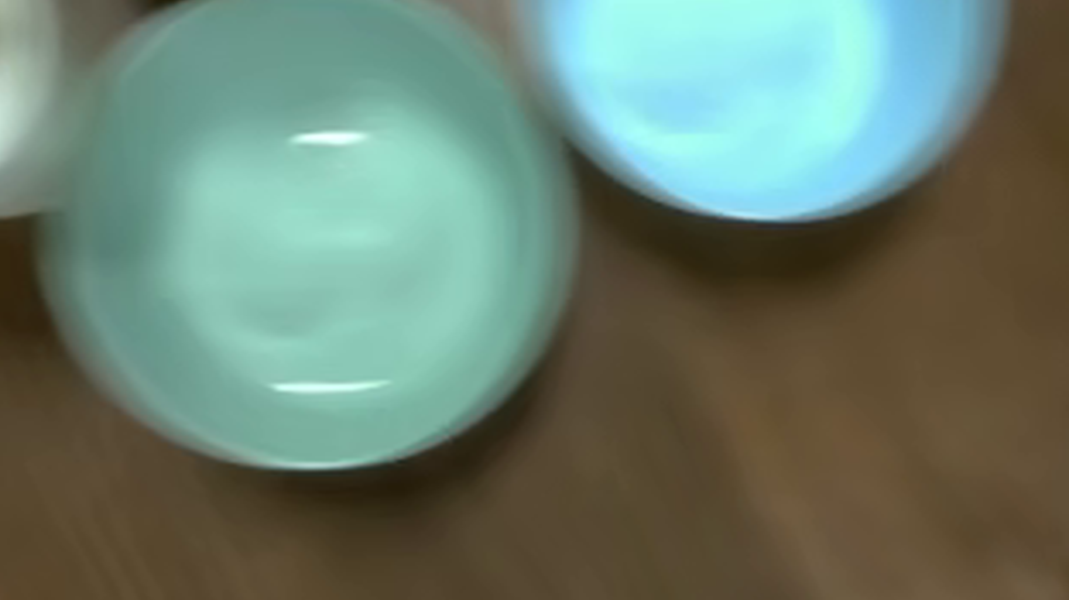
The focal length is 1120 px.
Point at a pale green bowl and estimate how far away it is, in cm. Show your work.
Pixel: (313, 228)
Opposite edges: (88, 136), (553, 319)
Size in the image = √((553 - 88)² + (319 - 136)²) = 500 px
True size ≈ 13.1 cm
Depth = focal length · true size / size in the image = 1120 · 13.1 / 500 = 29.3 cm
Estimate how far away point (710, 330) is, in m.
0.332
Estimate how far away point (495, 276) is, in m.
0.322
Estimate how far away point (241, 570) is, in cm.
31.4
